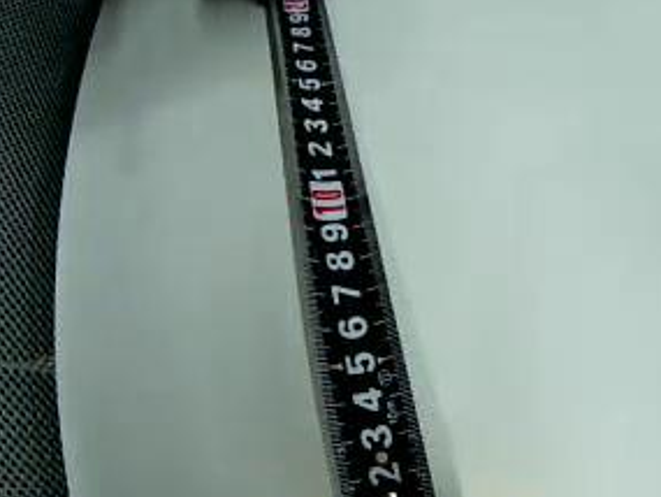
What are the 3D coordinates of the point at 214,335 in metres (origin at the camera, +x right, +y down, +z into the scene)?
(-0.037, 0.027, 0.151)

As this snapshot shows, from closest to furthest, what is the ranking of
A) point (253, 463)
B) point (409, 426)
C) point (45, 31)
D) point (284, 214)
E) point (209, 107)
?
point (409, 426) < point (253, 463) < point (284, 214) < point (209, 107) < point (45, 31)

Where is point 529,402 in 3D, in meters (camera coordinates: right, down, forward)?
(0.055, 0.043, 0.125)

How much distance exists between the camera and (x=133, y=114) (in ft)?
0.632

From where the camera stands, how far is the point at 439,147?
0.518 feet

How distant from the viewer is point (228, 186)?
0.169 meters

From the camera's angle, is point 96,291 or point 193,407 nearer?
point 193,407

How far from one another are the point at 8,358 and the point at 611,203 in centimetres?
23.4

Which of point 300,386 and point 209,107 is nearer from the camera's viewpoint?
point 300,386

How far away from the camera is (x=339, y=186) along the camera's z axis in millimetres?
140

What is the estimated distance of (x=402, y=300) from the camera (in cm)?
14.2

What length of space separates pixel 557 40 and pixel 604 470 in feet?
0.511

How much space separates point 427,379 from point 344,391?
0.095 ft

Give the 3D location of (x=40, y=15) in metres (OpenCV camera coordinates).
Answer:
(-0.171, -0.132, 0.223)

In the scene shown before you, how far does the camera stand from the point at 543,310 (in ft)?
0.435

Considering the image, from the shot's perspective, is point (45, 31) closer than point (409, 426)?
No

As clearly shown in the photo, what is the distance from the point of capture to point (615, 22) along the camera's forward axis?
164mm

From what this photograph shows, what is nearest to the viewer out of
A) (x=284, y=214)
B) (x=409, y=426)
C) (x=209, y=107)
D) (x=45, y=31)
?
(x=409, y=426)

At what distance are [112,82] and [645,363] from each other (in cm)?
24.0

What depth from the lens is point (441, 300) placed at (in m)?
0.140

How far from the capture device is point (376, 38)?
18.0 cm

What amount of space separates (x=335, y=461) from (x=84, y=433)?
9.7 cm

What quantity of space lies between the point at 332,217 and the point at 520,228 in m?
0.058
